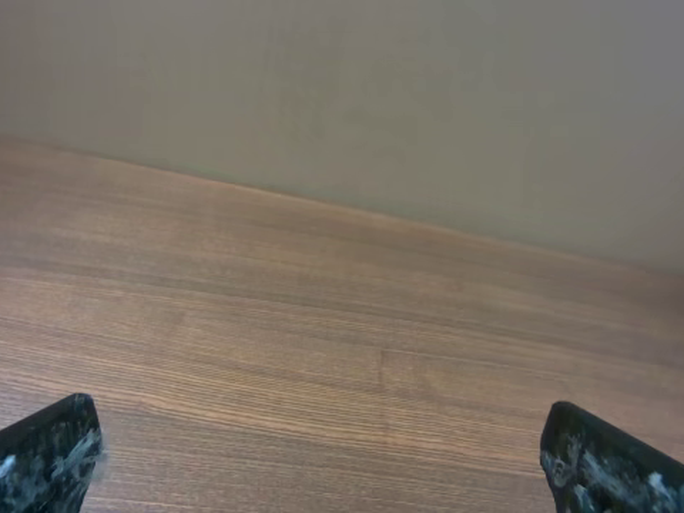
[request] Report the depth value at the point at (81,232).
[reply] approx. 43.3 centimetres
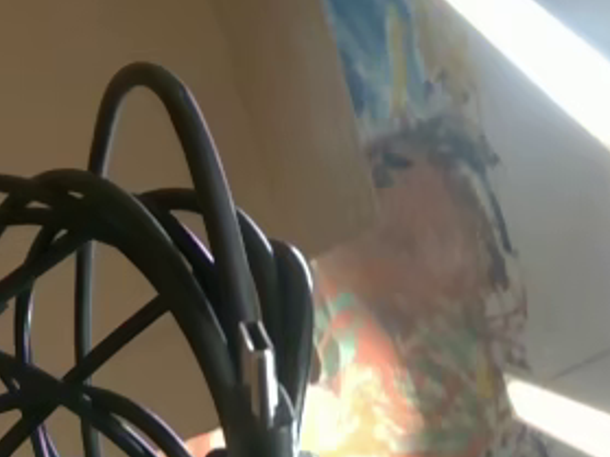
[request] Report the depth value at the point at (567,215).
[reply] approx. 283.5 centimetres
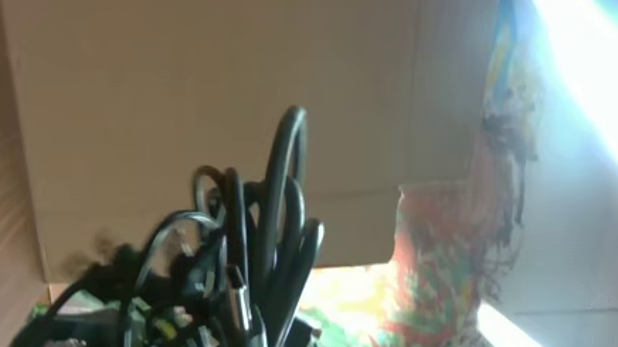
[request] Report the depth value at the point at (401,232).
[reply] approx. 263.6 centimetres
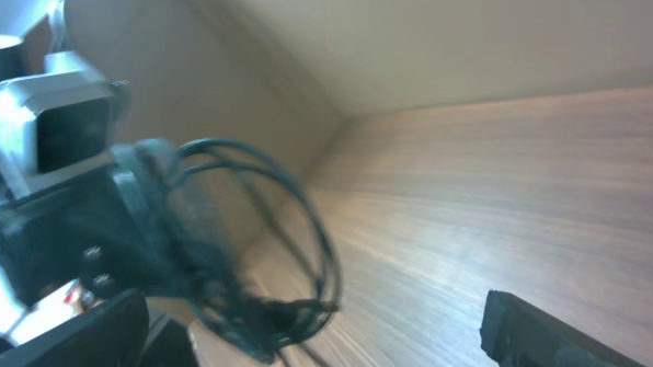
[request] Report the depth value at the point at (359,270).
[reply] approx. 65.5 centimetres
